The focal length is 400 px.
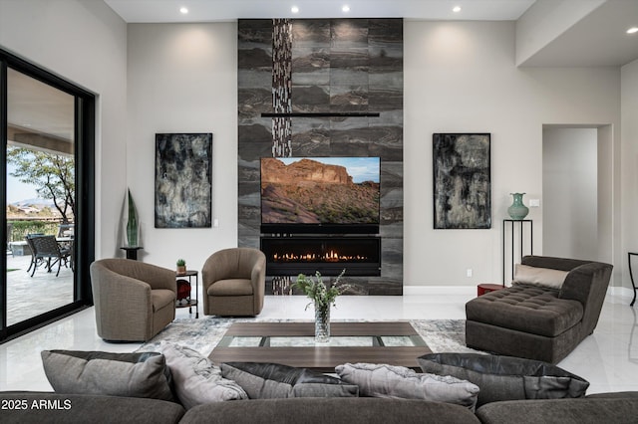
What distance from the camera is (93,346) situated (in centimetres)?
386

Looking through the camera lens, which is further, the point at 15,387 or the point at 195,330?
the point at 195,330

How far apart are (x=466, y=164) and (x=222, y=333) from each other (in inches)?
176

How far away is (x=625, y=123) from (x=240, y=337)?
22.1 ft

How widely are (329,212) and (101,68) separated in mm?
3920

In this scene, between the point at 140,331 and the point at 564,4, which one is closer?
the point at 140,331

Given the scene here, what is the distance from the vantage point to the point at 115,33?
238 inches

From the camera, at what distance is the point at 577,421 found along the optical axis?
39.6 inches

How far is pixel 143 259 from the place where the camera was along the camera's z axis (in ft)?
20.9

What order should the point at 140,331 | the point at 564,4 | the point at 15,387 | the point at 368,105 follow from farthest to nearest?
the point at 368,105
the point at 564,4
the point at 140,331
the point at 15,387

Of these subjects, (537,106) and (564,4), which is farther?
(537,106)

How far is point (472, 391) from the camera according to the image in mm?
1145

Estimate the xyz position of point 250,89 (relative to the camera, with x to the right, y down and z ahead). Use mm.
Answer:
(-1085, -1957, 6301)

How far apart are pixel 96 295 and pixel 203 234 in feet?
8.29

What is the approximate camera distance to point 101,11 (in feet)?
18.5

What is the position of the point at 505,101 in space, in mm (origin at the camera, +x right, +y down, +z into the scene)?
(3004, -1786, 6371)

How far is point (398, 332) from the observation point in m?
3.17

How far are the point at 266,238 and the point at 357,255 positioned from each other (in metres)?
1.46

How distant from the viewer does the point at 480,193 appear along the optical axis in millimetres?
6309

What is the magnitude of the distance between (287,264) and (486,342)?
3.34 meters

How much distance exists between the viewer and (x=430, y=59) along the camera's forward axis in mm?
6367

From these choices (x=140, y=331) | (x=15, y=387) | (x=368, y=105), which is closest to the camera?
(x=15, y=387)

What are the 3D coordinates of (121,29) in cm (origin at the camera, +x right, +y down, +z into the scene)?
(-311, -287, 623)
